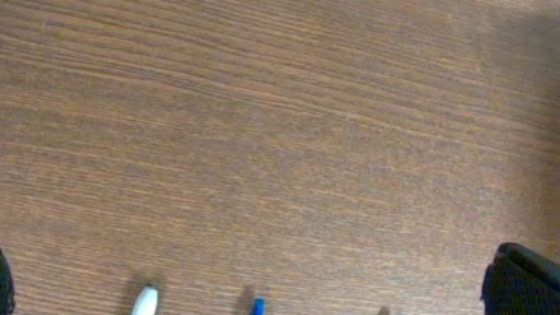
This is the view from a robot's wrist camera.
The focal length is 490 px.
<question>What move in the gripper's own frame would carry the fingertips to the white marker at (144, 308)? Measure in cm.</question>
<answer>left by 6 centimetres / down by 13 centimetres / forward by 10 centimetres</answer>
